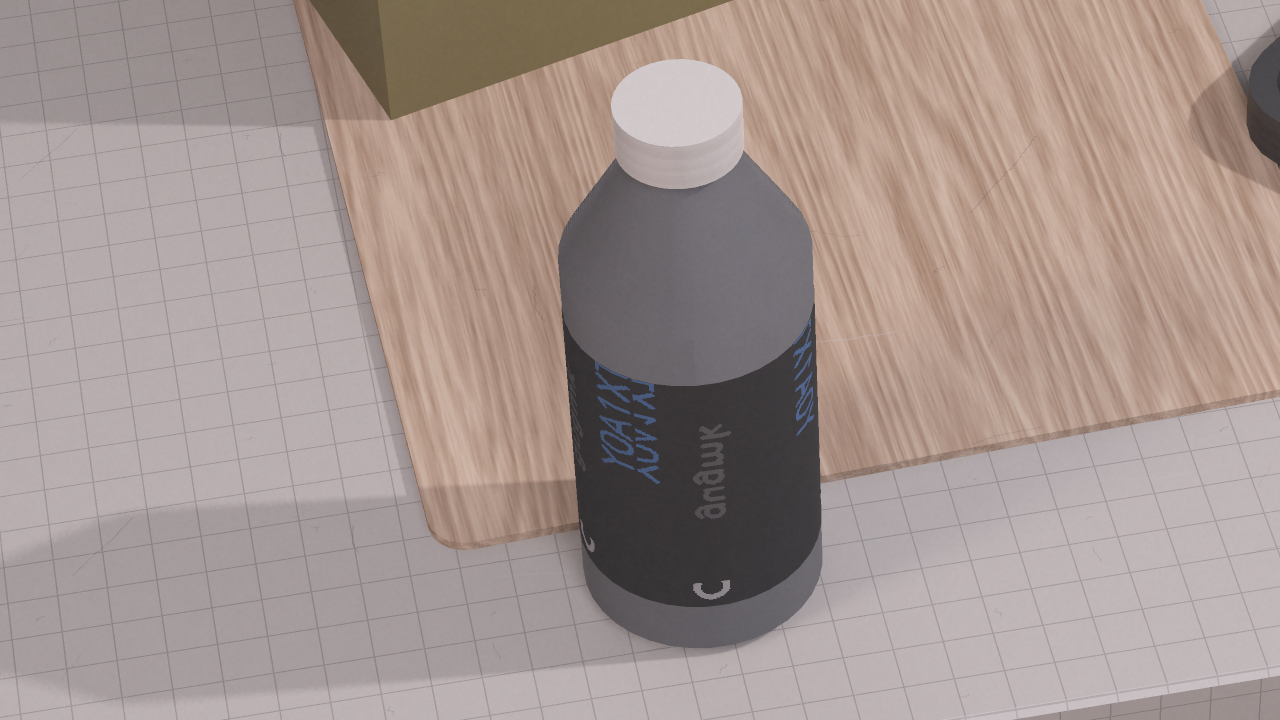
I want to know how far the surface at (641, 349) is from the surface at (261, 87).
0.26 meters.

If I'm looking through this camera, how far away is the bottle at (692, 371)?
1.15 meters.

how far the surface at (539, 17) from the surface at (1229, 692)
0.29 meters.

